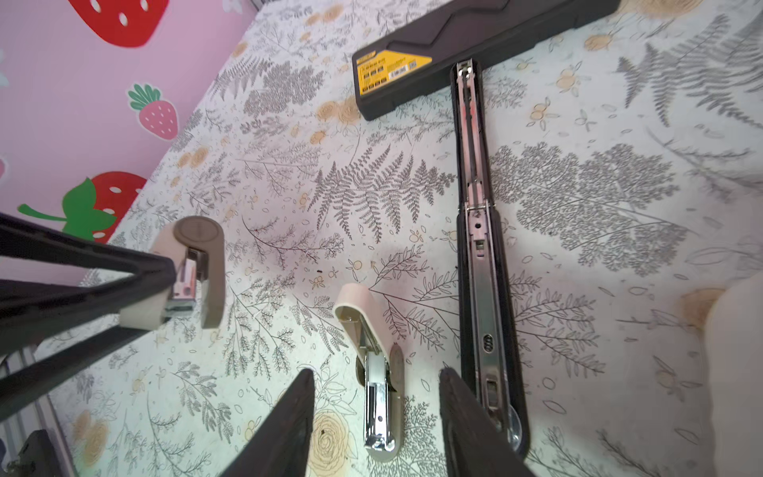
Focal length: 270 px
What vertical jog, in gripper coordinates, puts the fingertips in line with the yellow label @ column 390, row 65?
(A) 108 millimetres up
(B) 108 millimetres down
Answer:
A
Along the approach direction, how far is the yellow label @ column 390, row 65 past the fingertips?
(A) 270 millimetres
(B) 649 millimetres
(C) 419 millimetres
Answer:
A
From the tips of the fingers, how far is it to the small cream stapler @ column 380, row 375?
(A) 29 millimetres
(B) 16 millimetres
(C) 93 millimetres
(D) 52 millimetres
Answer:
C
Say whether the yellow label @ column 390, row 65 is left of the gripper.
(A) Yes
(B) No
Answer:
B
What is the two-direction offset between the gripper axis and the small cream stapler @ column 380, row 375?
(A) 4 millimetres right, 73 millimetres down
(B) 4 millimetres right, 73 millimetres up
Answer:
A
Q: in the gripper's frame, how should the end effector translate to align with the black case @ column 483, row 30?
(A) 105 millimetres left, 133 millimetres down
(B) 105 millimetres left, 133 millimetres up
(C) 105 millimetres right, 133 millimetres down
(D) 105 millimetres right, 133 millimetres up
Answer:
D
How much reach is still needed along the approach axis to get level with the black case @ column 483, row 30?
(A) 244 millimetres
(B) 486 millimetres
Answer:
A
